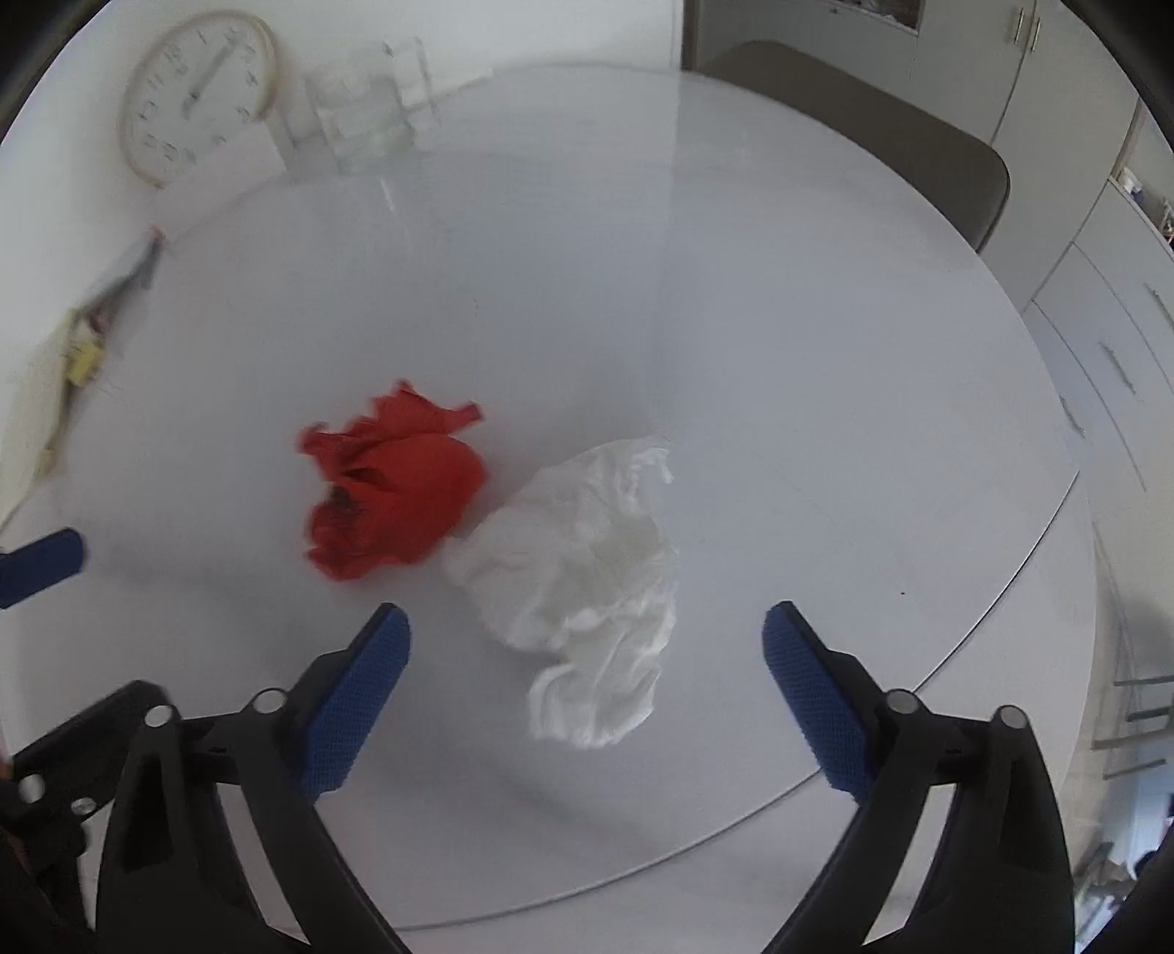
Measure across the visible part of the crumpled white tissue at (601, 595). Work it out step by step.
Physical size ≈ 8.8 cm
Opposite edges: (536, 472), (654, 694)
Size in the image = √((654 - 536)² + (694 - 472)²) = 251 px
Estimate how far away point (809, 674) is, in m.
0.08
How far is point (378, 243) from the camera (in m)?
0.26
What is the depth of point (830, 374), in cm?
20.1
